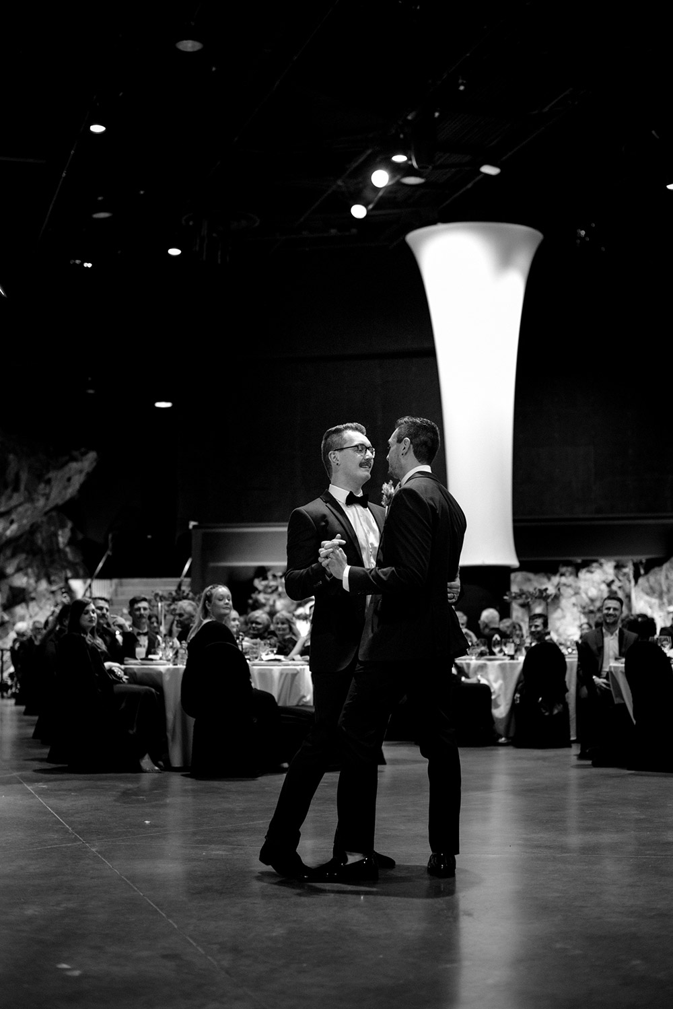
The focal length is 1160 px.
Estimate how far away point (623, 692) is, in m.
7.648
